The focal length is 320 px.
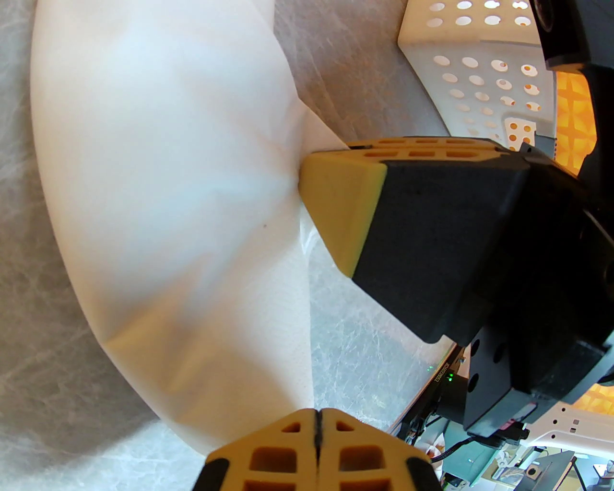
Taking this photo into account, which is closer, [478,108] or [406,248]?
[406,248]

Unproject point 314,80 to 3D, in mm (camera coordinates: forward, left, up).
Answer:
(103, -3, 63)

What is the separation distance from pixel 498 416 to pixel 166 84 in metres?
0.118

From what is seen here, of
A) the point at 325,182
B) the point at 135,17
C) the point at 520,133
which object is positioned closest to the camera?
the point at 135,17

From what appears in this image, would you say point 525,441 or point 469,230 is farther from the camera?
point 525,441

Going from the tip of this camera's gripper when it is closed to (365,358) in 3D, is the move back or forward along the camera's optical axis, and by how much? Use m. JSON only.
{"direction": "forward", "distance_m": 0.096}

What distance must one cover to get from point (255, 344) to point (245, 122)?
6.8 centimetres

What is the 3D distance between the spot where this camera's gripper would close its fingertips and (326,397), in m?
0.081

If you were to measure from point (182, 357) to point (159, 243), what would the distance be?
0.032m

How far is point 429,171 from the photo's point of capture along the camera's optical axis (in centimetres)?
6.9

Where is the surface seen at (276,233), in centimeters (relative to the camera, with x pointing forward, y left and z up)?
(10.1, 1.0, 0.7)

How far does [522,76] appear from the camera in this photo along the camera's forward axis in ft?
0.342

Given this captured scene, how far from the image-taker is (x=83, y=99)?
5.0cm

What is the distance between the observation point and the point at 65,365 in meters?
0.061

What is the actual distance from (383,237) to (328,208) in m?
0.019

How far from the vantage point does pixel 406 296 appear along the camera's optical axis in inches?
3.42

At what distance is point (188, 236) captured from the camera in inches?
3.05

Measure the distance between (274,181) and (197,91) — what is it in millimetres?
36

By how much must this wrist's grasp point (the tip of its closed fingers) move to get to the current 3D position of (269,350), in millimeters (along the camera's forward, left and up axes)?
(16, 8, 13)

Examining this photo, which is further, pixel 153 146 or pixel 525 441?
pixel 525 441

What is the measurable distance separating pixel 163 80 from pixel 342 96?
7.5 centimetres

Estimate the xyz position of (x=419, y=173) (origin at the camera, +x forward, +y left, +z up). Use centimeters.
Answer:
(7.0, -2.6, 1.9)

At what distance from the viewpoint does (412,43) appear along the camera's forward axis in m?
0.126

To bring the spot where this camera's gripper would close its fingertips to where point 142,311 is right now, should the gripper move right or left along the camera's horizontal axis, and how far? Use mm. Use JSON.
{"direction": "left", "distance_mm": 36}

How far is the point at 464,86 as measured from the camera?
0.139m

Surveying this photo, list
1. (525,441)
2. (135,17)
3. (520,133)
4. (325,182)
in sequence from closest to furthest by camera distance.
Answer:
(135,17) < (325,182) < (520,133) < (525,441)

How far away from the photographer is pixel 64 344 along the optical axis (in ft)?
0.200
